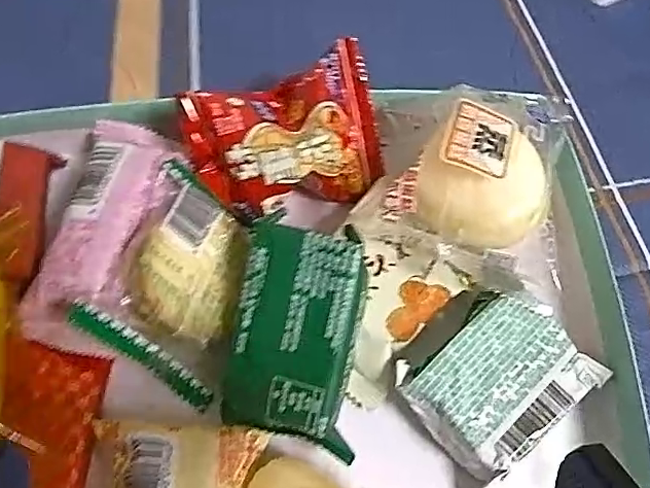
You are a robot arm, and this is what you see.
Which edge should a side-to-side scan start from, left or right, if the pale green barcoded packet at column 504, row 379 is meant to come after the dark green packet at column 295, row 327? left
Shifting the pale green barcoded packet at column 504, row 379 which way, left or right in the camera view, would widen the horizontal gap between it and the dark green packet at column 295, row 327? right
